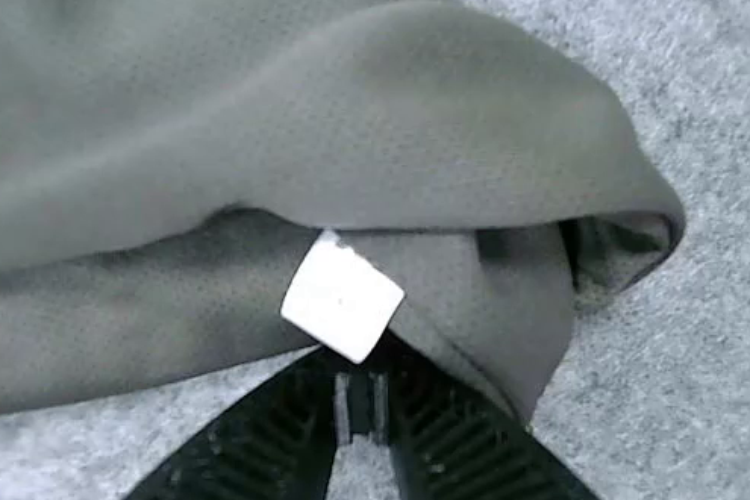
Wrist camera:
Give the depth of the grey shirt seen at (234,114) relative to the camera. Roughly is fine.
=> Roughly 121 millimeters.
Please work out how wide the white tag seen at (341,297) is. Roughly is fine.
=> Something like 21 millimeters.
